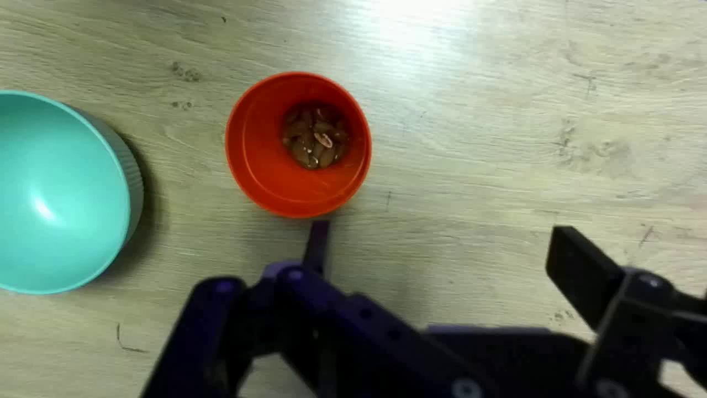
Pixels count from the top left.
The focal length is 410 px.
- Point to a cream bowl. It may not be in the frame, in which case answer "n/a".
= n/a
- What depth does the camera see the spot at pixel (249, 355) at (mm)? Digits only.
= 114
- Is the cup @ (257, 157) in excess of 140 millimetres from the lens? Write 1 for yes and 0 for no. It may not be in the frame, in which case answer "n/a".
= 1
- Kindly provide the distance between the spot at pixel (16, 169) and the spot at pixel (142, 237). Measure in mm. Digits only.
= 109
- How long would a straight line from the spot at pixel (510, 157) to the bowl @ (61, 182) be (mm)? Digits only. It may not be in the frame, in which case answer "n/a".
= 385
